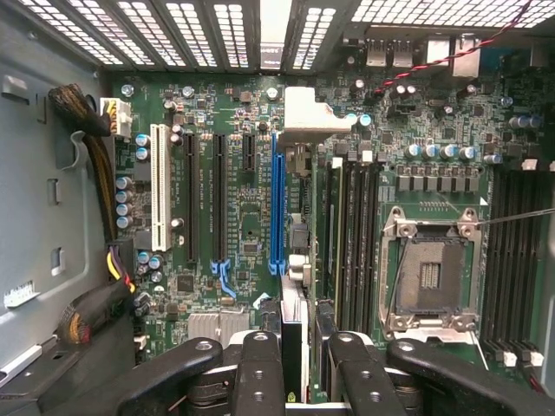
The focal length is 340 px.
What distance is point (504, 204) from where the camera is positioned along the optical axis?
0.831 feet

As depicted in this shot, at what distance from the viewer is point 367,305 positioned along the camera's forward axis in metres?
0.26

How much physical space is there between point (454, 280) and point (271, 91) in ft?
0.64

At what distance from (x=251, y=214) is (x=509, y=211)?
0.19m

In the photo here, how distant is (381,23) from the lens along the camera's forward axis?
204mm

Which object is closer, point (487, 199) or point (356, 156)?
point (356, 156)

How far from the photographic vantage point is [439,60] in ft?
0.71

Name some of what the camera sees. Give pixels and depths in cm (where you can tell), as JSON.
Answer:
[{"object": "open processor socket", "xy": [428, 269], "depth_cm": 25.5}, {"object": "gpu", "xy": [296, 329]}]

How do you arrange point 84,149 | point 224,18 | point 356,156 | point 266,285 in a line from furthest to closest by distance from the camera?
1. point 266,285
2. point 356,156
3. point 84,149
4. point 224,18

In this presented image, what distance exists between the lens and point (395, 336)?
0.825 ft

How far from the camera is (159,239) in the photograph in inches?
9.19

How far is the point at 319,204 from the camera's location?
0.25 meters

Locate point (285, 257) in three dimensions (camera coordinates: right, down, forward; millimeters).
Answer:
(7, 33, 249)

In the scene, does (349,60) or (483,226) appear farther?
(483,226)

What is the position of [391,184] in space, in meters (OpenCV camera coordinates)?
(0.084, -0.021, 0.249)

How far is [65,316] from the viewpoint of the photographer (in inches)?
7.16

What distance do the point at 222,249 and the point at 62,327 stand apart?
0.10m

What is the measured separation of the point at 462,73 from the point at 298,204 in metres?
0.14
